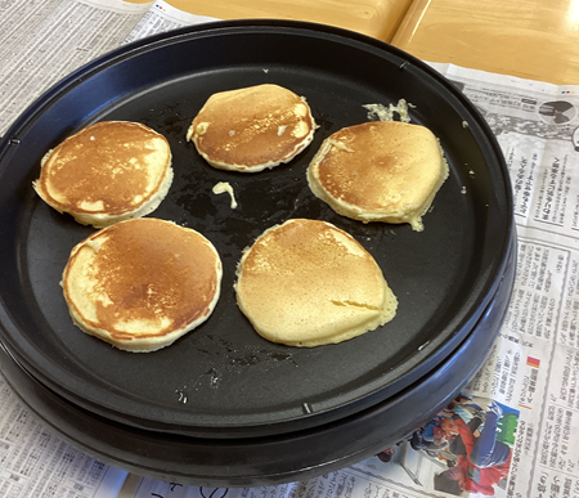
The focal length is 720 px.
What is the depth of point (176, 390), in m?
0.47
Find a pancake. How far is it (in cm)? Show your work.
Location: (312, 286)
Edge pixels: (237, 270), (396, 303)
Apparent size = sqrt((396 - 237)**2 + (303 - 270)**2) = 162 px
Physical size ~ 11.3 cm
Distance from the camera = focal length * physical size / apparent size = 720 * 11.3 / 162 = 50.2 cm
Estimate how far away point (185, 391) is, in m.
0.47
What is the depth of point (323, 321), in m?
0.48
